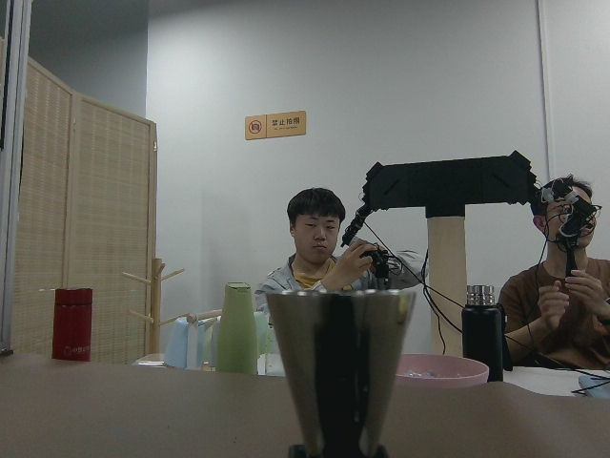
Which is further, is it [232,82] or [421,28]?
[232,82]

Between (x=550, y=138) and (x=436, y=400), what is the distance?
222.4 cm

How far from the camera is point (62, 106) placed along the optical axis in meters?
1.61

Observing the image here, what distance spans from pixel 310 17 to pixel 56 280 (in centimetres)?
212.2

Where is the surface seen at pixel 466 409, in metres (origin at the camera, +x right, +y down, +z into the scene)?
(0.176, 0.195, 0.484)

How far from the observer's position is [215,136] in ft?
9.39

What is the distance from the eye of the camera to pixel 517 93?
238.6cm

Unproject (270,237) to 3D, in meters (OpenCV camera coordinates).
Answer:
(-0.214, 0.035, 2.691)

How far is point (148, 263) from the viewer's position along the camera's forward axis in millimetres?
1990

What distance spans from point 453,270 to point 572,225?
1.052 feet

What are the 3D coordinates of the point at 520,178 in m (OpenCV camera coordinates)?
(0.545, -0.133, 1.122)

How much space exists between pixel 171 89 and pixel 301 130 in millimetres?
991

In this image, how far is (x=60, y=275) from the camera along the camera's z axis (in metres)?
1.60

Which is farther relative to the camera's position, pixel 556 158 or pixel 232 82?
pixel 232 82

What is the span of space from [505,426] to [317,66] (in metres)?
2.58

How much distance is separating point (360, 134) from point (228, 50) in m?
1.07

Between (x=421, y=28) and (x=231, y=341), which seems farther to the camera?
(x=421, y=28)

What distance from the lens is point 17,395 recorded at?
0.54 m

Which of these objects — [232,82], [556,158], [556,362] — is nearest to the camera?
[556,362]

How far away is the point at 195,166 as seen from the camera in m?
2.88

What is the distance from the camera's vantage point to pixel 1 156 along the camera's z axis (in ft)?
2.68

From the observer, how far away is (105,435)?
0.41 m

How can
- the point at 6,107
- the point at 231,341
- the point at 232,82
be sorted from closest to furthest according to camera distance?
the point at 231,341, the point at 6,107, the point at 232,82
